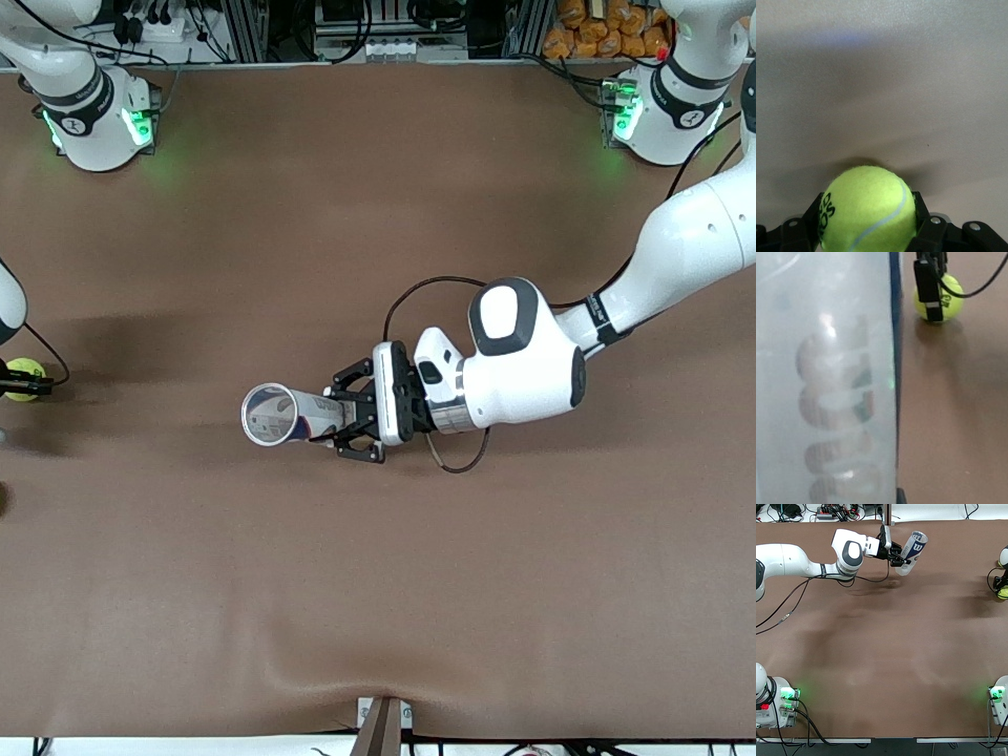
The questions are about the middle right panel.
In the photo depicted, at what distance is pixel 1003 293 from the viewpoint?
766mm

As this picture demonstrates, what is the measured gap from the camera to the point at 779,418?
3.84 inches

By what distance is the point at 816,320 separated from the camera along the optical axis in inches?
3.71

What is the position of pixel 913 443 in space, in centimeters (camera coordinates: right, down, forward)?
(2.9, 6.3, 43.8)

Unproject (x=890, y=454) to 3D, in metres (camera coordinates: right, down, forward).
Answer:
(0.002, 0.019, 0.113)

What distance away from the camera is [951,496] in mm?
392

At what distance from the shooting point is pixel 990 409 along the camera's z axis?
500 mm

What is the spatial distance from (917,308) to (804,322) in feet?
1.80

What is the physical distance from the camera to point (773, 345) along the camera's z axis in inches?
3.69

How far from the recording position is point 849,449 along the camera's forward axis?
0.340ft

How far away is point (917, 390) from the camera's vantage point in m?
0.51

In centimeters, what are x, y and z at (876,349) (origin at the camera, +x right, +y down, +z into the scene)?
(-0.1, -0.7, 10.3)

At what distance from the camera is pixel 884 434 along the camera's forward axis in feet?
0.36

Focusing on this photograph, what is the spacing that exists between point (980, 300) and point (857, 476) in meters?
0.66

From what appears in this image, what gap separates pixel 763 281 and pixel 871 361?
30mm
